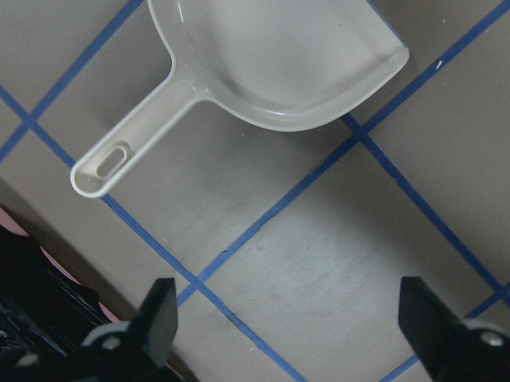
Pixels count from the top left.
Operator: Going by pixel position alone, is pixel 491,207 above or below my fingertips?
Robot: Above.
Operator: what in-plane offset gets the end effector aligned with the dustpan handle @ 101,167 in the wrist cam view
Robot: 14.8 cm left, then 2.5 cm up.
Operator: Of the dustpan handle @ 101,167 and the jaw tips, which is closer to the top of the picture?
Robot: The dustpan handle @ 101,167.
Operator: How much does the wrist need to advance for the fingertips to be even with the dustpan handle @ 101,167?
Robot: 15.5 cm.
